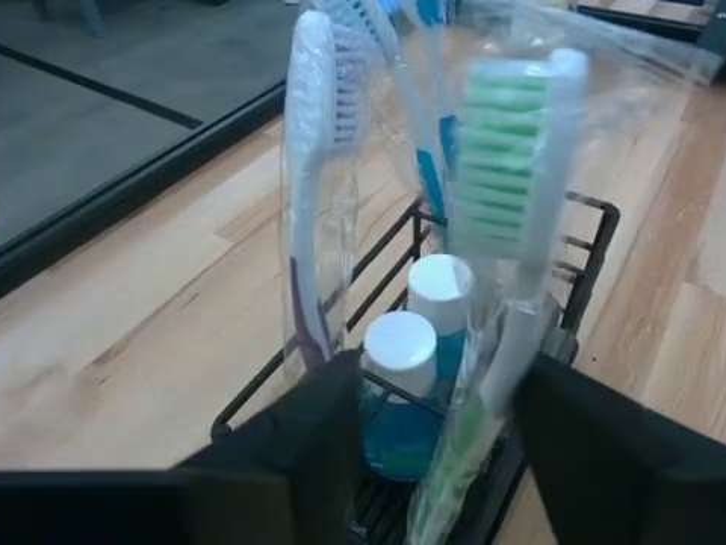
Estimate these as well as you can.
Could you work out how far sideways the hand needs to shift to line up with the wrapped green toothbrush at <505, 227>, in m?
-> right by 0.009 m
In the wrist image, what vertical offset does the wrapped green toothbrush at <505, 227> have from the end effector's pointing axis?
(A) down by 0.034 m
(B) up by 0.034 m
-> (B) up by 0.034 m
